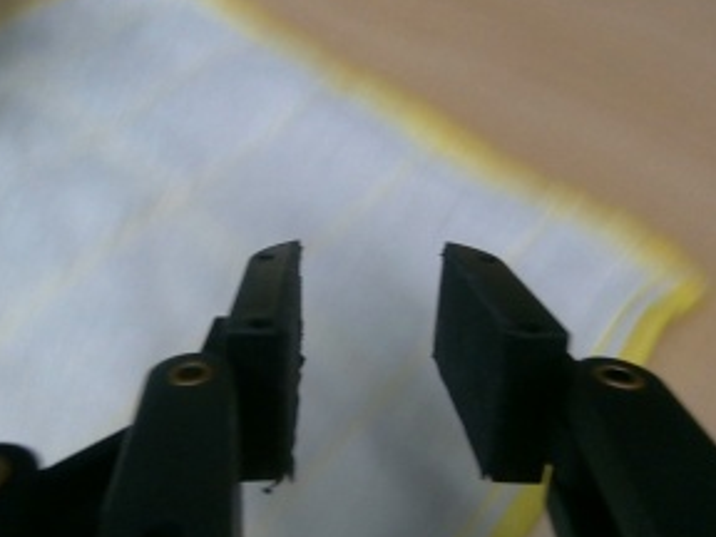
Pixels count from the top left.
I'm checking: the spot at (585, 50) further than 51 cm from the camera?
nope
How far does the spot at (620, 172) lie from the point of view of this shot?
20.5 cm
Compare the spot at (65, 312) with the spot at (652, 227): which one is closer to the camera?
the spot at (65, 312)
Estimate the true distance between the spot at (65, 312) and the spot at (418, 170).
12.7 cm
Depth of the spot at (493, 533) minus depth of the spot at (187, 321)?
-2.3 cm
